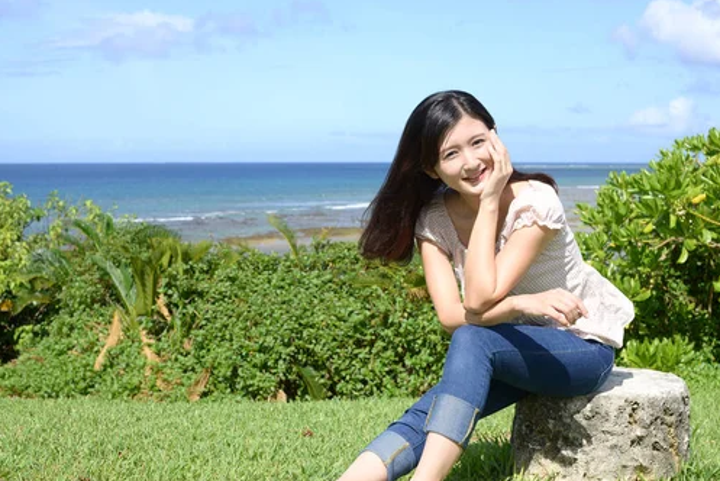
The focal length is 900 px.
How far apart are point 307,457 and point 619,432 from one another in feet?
5.15

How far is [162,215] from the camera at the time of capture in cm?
4473

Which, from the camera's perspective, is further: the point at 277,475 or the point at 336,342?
the point at 336,342

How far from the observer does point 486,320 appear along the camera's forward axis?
3.64 m

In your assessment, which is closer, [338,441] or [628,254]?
[338,441]

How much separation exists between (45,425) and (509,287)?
320 cm

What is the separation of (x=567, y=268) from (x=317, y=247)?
4820mm

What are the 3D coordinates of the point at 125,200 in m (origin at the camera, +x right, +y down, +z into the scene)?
(-15.09, -2.56, 57.70)

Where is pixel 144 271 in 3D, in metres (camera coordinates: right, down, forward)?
(-2.03, 0.29, 8.44)

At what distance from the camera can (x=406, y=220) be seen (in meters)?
4.04

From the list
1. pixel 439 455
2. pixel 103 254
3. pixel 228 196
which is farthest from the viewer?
pixel 228 196

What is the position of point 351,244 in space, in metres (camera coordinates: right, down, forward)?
(-0.08, 0.04, 8.63)

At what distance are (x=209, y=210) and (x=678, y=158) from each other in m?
40.8

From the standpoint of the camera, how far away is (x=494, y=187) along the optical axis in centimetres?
362

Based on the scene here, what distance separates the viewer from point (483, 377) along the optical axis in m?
3.58

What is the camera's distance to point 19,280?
31.2 ft

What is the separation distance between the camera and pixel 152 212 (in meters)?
47.4

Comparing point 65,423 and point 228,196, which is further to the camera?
point 228,196

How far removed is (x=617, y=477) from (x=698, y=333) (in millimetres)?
4319

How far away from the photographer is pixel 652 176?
703 centimetres

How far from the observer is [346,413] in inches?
230

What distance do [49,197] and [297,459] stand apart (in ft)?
26.5

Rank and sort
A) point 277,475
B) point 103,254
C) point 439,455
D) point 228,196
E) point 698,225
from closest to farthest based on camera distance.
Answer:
point 439,455
point 277,475
point 698,225
point 103,254
point 228,196
